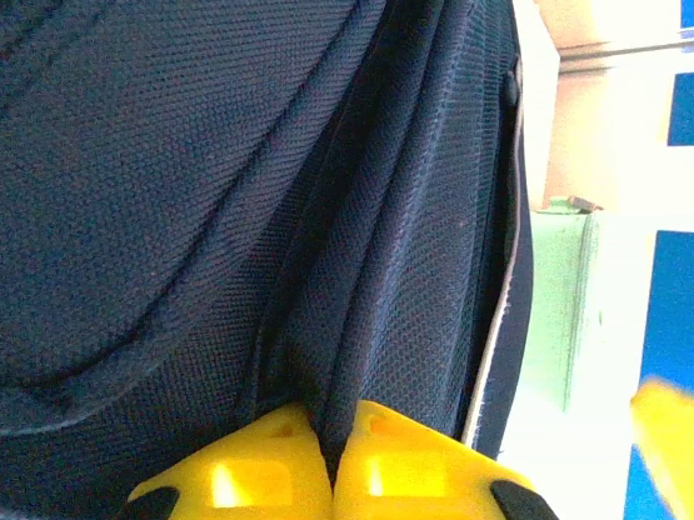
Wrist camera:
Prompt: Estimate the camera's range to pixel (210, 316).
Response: Approx. 8.3 centimeters

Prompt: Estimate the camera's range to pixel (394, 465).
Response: Approx. 7.2 centimeters

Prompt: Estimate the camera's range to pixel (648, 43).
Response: Approx. 64.8 centimeters

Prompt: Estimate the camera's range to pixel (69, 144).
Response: Approx. 6.0 centimeters

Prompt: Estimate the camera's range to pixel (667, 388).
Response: Approx. 23.1 centimeters

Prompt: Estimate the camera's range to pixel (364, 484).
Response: Approx. 6.6 centimeters

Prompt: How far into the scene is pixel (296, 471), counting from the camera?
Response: Approx. 6.9 centimeters

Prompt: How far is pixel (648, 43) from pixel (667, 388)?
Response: Approx. 59.5 centimeters

